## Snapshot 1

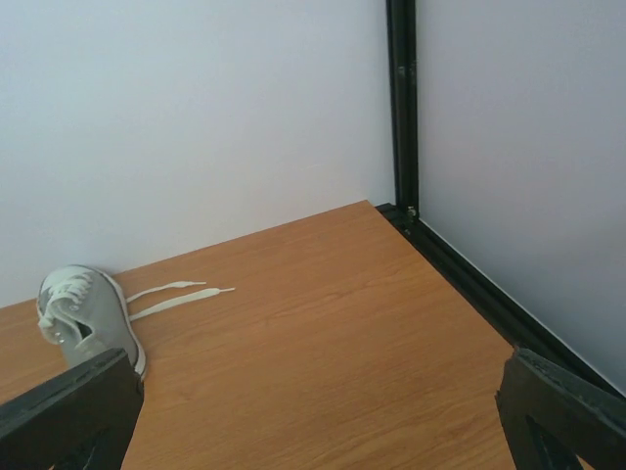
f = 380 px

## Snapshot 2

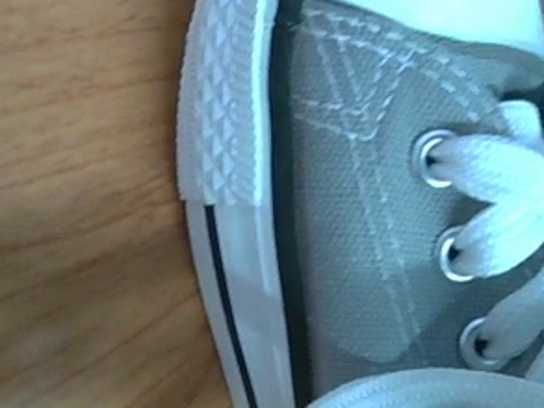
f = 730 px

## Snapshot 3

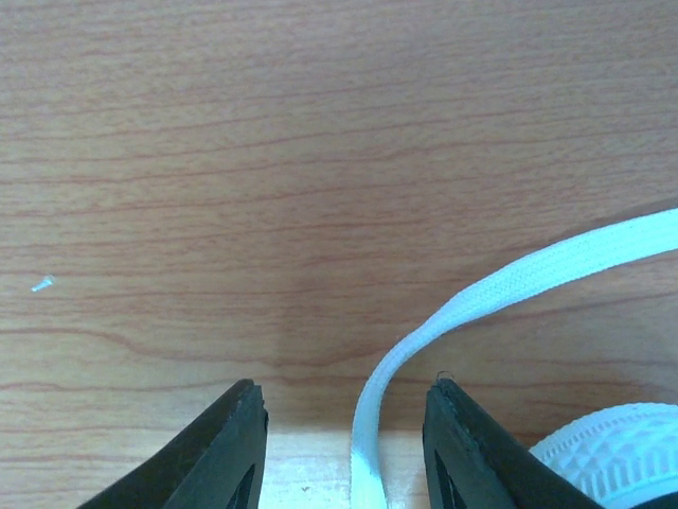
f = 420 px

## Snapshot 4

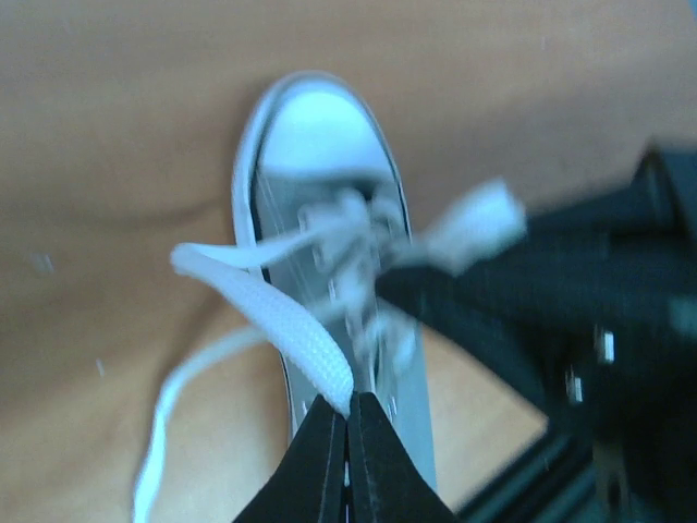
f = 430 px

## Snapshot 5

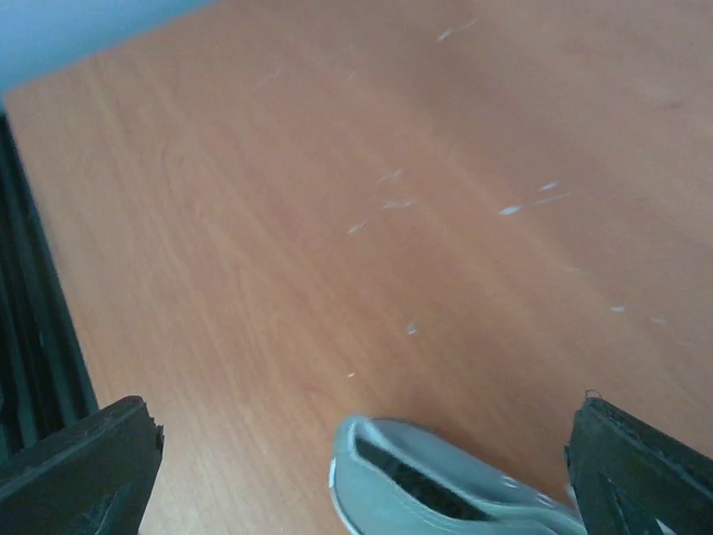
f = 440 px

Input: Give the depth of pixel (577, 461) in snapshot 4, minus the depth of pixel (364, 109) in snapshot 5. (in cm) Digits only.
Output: -11.0
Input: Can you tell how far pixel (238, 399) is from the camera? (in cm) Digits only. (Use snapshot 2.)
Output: 13.8
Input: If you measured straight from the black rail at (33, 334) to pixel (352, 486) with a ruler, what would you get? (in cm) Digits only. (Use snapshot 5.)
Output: 25.6
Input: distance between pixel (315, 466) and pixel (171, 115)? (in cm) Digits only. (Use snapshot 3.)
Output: 10.0
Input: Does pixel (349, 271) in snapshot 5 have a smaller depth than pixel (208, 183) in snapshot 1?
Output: Yep.
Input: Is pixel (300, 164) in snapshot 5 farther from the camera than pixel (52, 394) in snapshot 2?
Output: Yep.
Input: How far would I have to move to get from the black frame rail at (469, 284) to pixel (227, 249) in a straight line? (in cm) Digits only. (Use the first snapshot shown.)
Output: 33.9
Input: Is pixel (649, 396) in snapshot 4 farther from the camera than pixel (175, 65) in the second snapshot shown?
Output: Nope.
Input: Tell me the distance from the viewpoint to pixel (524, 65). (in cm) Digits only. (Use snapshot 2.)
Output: 13.8
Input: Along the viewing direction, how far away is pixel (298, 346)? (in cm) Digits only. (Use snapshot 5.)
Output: 29.6
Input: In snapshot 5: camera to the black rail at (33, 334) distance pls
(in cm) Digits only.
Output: 31.6
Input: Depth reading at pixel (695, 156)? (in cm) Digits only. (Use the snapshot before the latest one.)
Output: 11.4
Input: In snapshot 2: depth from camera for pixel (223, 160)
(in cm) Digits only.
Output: 12.3
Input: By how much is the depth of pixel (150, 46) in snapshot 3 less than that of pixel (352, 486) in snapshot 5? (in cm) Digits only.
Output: 13.5
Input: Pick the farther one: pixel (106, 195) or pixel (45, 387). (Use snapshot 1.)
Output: pixel (106, 195)
